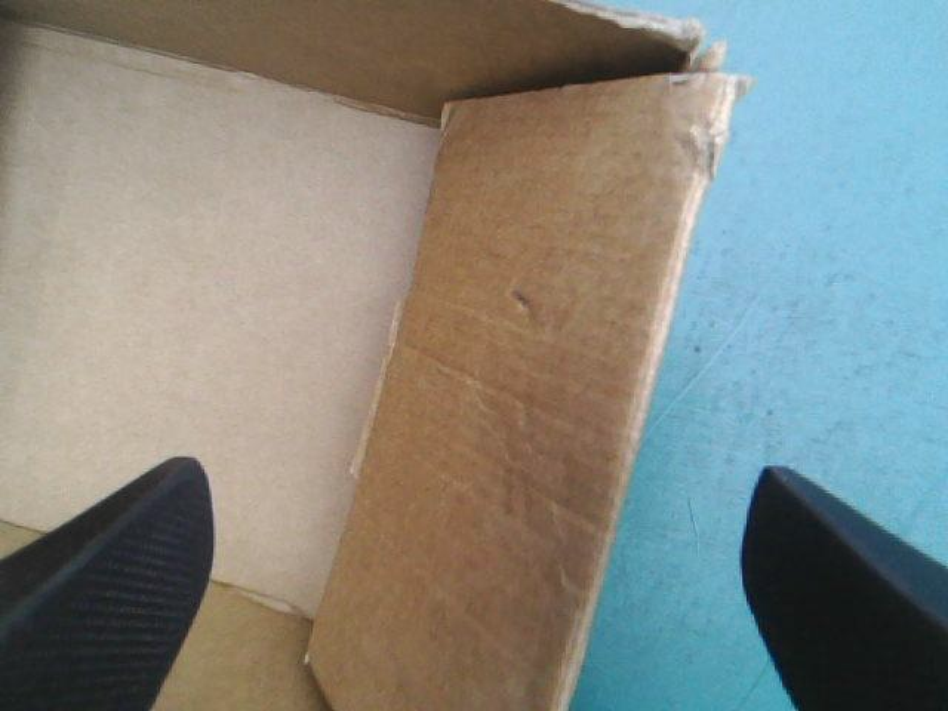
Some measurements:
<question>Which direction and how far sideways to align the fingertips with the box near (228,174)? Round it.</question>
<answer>3 inches left</answer>
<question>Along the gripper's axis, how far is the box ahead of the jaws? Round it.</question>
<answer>6 inches</answer>
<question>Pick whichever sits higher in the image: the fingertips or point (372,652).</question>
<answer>The fingertips</answer>
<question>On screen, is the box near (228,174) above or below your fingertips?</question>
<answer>Above</answer>
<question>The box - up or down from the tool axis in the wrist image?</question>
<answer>Up</answer>
